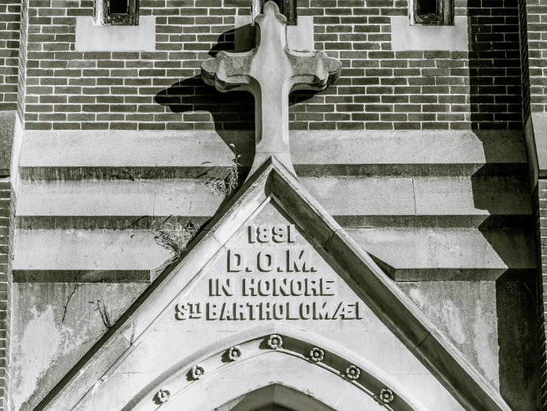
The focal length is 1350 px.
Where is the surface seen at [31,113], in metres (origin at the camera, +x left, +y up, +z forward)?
(1.98, 0.75, 11.02)

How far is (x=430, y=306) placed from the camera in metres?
10.3

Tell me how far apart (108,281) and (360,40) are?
115 inches

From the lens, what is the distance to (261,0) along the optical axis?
1145 cm

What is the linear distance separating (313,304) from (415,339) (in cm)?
80

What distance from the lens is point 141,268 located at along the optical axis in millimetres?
10351

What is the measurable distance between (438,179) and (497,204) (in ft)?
1.67

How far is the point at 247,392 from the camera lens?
32.4 feet

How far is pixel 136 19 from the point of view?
11335 millimetres

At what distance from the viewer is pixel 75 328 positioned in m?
10.2

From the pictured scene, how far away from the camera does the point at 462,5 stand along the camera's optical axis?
1141 cm

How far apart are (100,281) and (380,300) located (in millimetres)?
2141

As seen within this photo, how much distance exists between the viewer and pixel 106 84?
1108 cm

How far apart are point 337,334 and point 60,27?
353 centimetres

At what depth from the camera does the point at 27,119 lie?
11.0 m

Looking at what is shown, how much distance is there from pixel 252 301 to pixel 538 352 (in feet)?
7.17

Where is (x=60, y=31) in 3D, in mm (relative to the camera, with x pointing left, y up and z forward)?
(1769, 1448, 11248)

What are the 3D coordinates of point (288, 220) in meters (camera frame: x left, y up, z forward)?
(-0.12, -0.11, 10.37)
